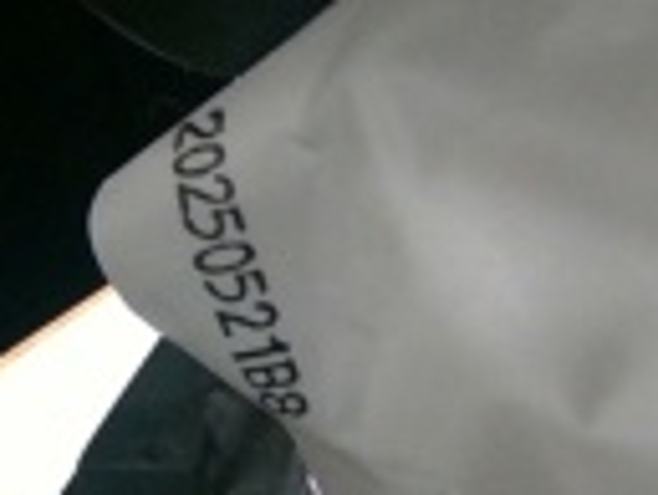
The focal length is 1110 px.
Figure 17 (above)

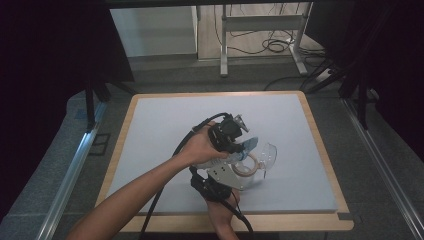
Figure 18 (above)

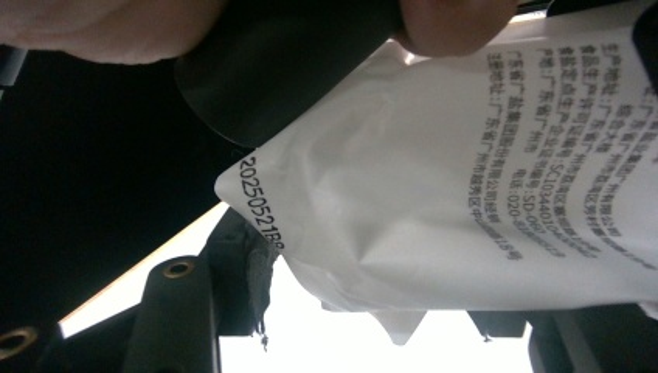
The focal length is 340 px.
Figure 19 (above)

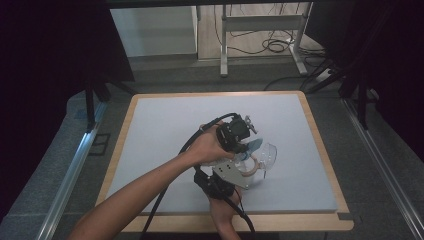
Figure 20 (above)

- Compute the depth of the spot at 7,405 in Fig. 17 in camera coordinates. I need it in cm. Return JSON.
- {"result_cm": 39.9}
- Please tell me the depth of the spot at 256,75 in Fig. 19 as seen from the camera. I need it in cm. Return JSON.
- {"result_cm": 6.9}
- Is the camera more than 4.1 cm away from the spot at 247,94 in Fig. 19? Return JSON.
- {"result": true}
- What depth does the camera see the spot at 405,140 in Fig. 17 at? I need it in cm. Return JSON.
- {"result_cm": 6.8}
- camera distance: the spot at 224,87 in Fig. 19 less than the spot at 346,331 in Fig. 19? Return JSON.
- {"result": true}
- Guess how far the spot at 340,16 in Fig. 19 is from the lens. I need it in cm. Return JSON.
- {"result_cm": 6.2}
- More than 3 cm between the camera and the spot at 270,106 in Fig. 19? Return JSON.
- {"result": true}
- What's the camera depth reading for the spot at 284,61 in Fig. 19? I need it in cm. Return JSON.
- {"result_cm": 6.7}
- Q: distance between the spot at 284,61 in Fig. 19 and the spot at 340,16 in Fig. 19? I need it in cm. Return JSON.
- {"result_cm": 1.4}
